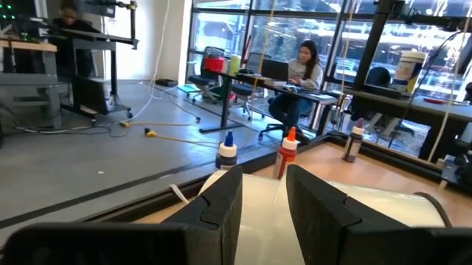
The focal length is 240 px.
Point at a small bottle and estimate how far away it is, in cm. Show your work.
Location: (287, 150)
Opposite edges: (278, 151), (295, 156)
Size in pixels = sqrt((295 - 278)**2 + (156 - 151)**2) = 18 px
Physical size ~ 3.2 cm
Depth = focal length * physical size / size in pixels = 240 * 3.2 / 18 = 42.7 cm
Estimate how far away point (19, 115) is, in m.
2.700
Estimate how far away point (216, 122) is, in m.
3.629
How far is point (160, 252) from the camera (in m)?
0.036
